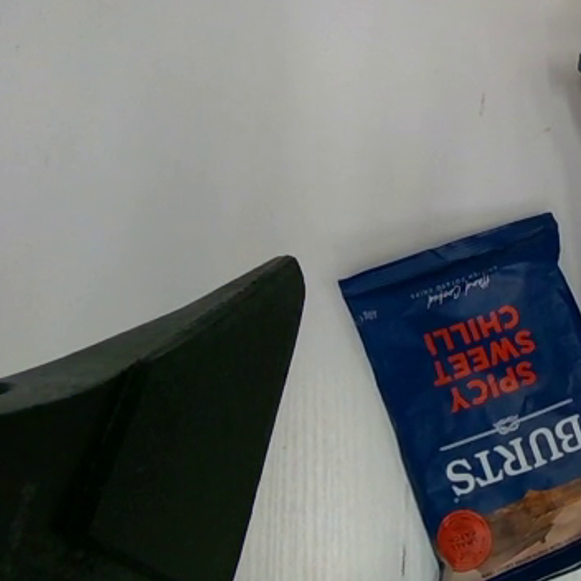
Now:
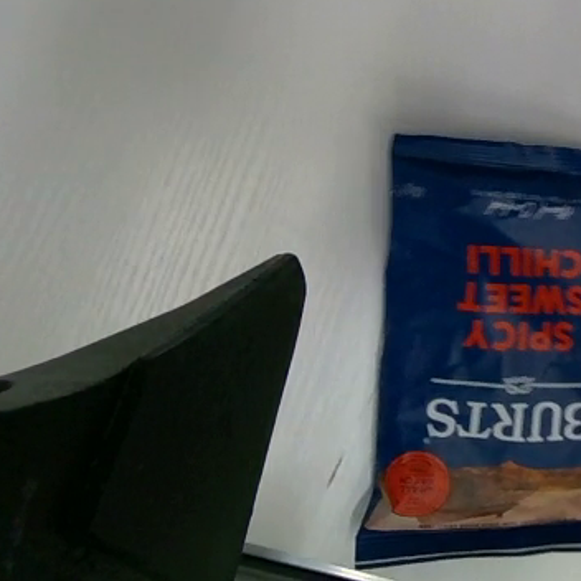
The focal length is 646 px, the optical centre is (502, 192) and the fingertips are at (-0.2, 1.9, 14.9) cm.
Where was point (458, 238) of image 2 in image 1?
[414, 334]
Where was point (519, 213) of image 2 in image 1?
[452, 297]
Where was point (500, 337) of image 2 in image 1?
[476, 393]
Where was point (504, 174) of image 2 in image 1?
[430, 274]
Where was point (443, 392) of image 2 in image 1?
[452, 455]
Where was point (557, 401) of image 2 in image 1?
[544, 426]
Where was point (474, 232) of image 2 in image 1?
[424, 324]
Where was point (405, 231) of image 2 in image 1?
[375, 346]
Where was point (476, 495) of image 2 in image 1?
[515, 531]
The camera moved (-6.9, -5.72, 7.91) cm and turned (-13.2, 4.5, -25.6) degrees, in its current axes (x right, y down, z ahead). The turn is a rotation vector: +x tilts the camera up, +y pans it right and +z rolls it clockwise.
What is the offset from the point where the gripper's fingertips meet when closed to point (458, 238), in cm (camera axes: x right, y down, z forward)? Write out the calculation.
In image 1: (414, 334)
Lens distortion: small
Without the rotation = (414, 334) rotated by (13.2, -4.5, 25.6) degrees = (345, 126)
Parallax in x = 345 − 458 = -113 px
Pixels from centre = 345 − 502 = -157 px
Depth = (focal length × move right − pixels from centre × move ahead) ÷ parallax = (646 × (-6.9) − (-157) × 7.91) ÷ (-113) = (-4457.4 − (-1241.87)) ÷ (-113) = -3215.53 ÷ (-113) = 28.5 cm
Right of the camera = (x − centre x) × depth ÷ focal length = (458 − 502) × 28.5 ÷ 646 = -1.9 cm
Down from the camera = (y − centre y) × depth ÷ focal length = (238 − 192) × 28.5 ÷ 646 = 2.0 cm
From the fingertips = (right, down, depth) − fingertips = (-1.9, 2.0, 28.5) − (-0.2, 1.9, 14.9) = (-1.7, 0.1, 13.6) cm
If I closed now, would that point be between the fingertips? no
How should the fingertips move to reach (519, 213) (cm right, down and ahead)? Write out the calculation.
In image 1: (452, 297)
Lens distortion: small
Without the rotation = (452, 297) rotated by (13.2, -4.5, 25.6) degrees = (395, 109)
Parallax in x = 395 − 519 = -124 px
Pixels from centre = 395 − 502 = -107 px
Depth = (focal length × move right − pixels from centre × move ahead) ÷ parallax = (646 × (-6.9) − (-107) × 7.91) ÷ (-124) = (-4457.4 − (-846.37)) ÷ (-124) = -3611.03 ÷ (-124) = 29.1 cm
Right of the camera = (x − centre x) × depth ÷ focal length = (519 − 502) × 29.1 ÷ 646 = 0.8 cm
Down from the camera = (y − centre y) × depth ÷ focal length = (213 − 192) × 29.1 ÷ 646 = 0.9 cm
From the fingertips = (right, down, depth) − fingertips = (0.8, 0.9, 29.1) − (-0.2, 1.9, 14.9) = (1.0, -1.0, 14.2) cm
If I closed now, would that point be between the fingertips? no
